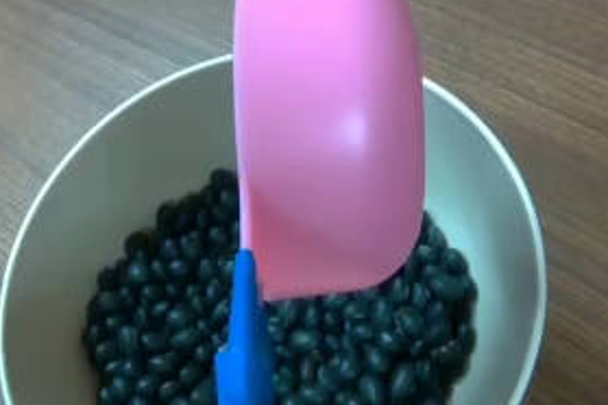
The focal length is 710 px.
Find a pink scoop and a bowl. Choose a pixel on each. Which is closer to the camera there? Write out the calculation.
Pink scoop: pixel (325, 51), depth ≈ 12.6 cm
Bowl: pixel (147, 155), depth ≈ 26.5 cm
Depths: 12.6 < 26.5
Answer: pink scoop
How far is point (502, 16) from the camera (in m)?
0.348
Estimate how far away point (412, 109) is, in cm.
12.8
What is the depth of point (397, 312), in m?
0.244
